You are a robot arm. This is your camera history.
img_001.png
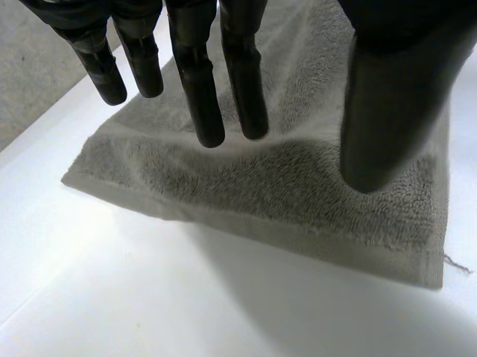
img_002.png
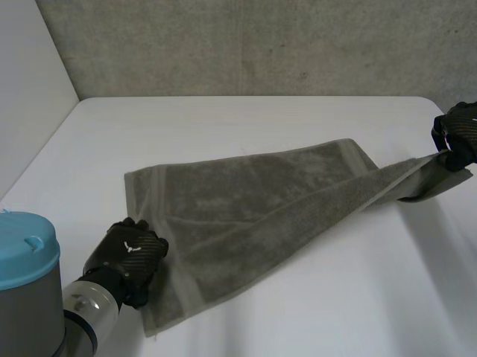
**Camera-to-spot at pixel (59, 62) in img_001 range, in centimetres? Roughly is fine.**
65

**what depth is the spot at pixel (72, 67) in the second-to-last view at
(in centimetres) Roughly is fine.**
67

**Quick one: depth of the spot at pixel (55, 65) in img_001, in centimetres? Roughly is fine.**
65

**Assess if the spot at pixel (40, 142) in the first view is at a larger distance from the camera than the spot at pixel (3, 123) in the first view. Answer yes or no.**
No.

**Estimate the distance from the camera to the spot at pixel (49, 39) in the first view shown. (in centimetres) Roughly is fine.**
62

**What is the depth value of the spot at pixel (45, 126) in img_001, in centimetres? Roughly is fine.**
58

